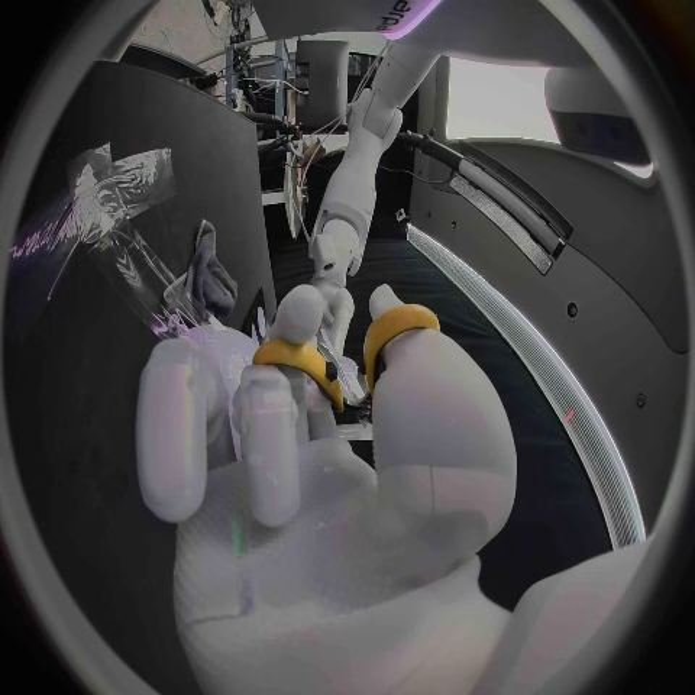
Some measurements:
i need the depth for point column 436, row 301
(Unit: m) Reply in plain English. 1.65 metres from the camera.
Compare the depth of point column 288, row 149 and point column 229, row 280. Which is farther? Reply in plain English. Point column 288, row 149 is the farther one.
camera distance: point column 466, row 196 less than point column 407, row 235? Yes.
